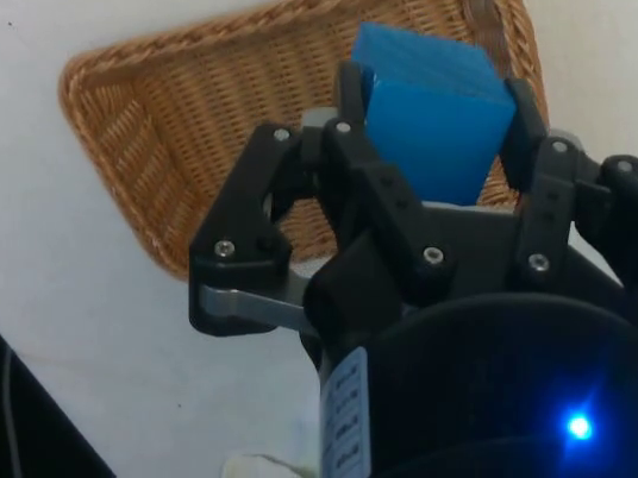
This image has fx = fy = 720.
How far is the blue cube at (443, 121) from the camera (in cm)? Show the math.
True size ≈ 4.0 cm
Opposite edges: (367, 105), (504, 134)
Size in pixels = √((504 − 367)² + (134 − 105)²) = 140 px
Depth = focal length × true size / size in pixels = 720 × 4.0 / 140 = 20.6 cm
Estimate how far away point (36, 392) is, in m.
0.733
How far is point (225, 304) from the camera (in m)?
0.148
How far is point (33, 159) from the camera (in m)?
0.572
